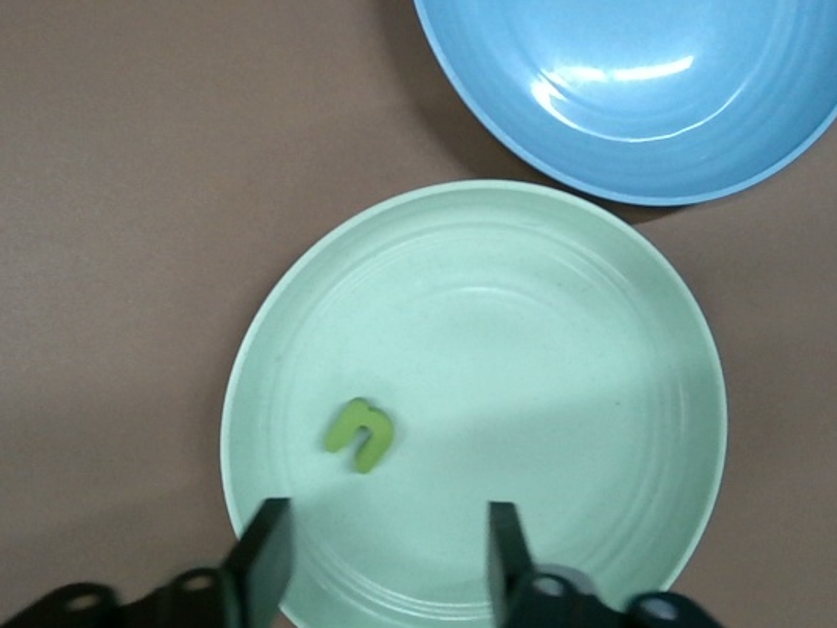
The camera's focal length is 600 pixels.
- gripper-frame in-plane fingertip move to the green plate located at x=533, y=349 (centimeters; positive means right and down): (+5, -4)
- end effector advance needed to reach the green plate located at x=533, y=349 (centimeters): 9
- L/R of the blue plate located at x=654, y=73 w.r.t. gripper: right
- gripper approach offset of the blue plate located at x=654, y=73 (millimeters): 99
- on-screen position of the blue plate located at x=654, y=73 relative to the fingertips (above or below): above
